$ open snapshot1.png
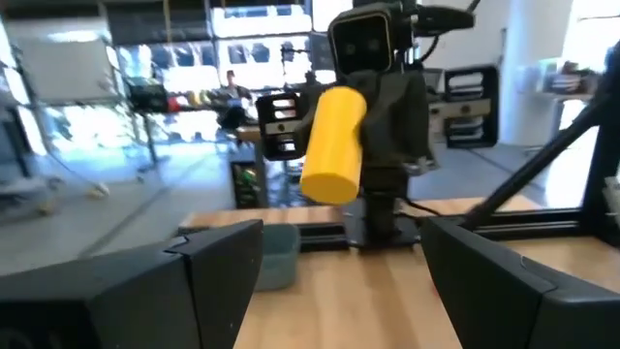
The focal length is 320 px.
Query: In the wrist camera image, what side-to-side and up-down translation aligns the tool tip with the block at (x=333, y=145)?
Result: Left: 0.0 inches; up: 0.7 inches
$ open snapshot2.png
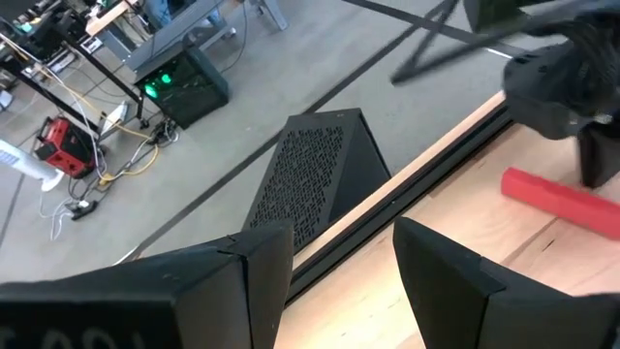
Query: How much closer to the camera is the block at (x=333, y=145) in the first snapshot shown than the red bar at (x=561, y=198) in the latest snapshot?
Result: 4.2 inches
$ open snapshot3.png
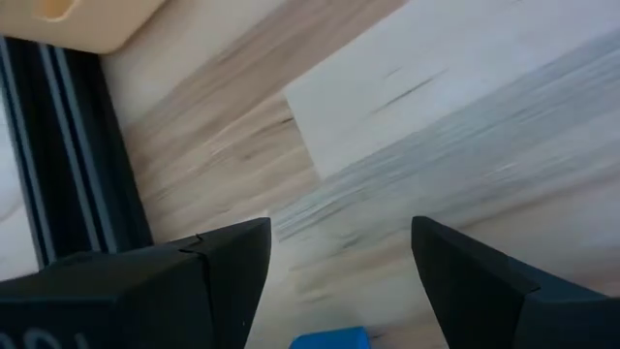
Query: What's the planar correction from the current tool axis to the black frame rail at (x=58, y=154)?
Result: Left: 6.1 inches; up: 0.3 inches
